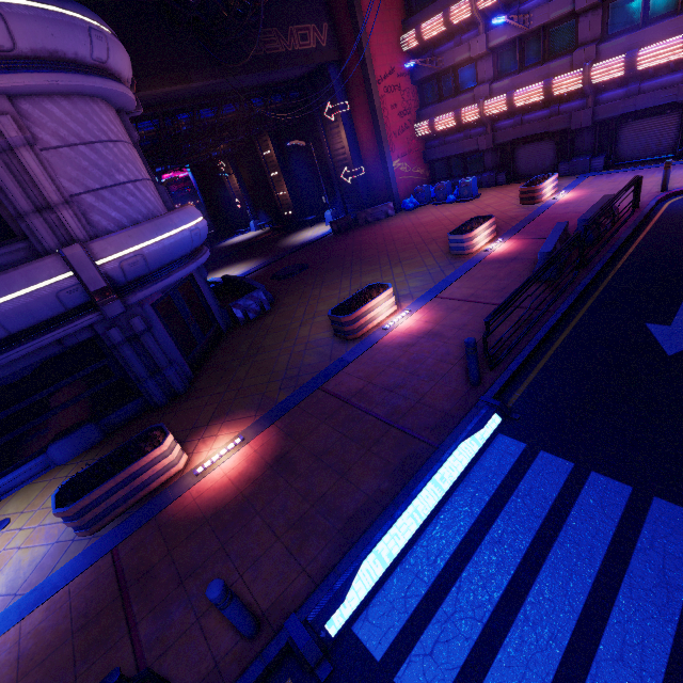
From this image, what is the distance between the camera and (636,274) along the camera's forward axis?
9.05 meters

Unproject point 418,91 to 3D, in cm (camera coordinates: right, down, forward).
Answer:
(510, -1650, 2252)

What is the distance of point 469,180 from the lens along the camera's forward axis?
2017 cm

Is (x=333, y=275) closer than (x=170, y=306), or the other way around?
(x=170, y=306)

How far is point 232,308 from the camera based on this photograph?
13.6 m

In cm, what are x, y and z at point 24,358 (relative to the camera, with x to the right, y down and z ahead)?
(-762, 40, 820)

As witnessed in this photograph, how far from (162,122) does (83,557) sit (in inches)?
795

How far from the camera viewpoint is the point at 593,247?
32.7ft

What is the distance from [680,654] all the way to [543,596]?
1.15 m

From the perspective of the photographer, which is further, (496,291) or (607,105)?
(607,105)

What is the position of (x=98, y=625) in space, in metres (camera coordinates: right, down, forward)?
(-3.57, 4.18, 5.02)

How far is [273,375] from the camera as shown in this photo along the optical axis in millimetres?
9703

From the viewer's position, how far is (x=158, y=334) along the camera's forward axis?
9.94 meters

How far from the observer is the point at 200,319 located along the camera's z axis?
12.3 metres

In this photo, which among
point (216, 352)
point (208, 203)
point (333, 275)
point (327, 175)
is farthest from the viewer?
point (208, 203)

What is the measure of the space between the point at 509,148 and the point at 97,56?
805 inches

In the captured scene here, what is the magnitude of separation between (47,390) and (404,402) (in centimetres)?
892

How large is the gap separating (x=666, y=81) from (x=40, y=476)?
26873 millimetres

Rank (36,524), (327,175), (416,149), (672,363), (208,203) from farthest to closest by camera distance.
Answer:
1. (208,203)
2. (327,175)
3. (416,149)
4. (36,524)
5. (672,363)

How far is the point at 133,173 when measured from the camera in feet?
31.2

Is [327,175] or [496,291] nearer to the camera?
[496,291]

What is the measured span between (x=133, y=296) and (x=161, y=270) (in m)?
1.09

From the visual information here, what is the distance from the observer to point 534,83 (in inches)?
697
